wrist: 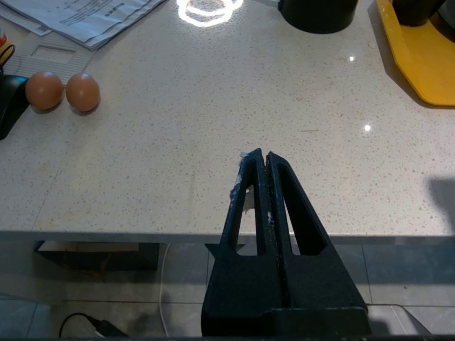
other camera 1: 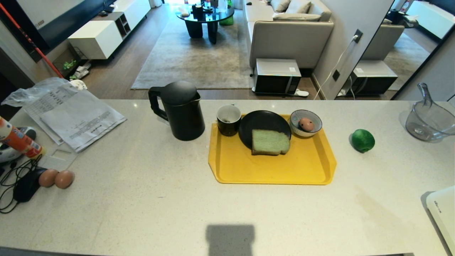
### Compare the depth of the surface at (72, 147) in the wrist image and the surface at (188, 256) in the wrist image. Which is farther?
The surface at (188, 256) in the wrist image.

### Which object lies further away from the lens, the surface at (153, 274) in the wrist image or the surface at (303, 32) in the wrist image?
The surface at (153, 274) in the wrist image.

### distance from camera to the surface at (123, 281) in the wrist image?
111.4 centimetres.

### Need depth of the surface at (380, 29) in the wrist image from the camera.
54.2 centimetres.

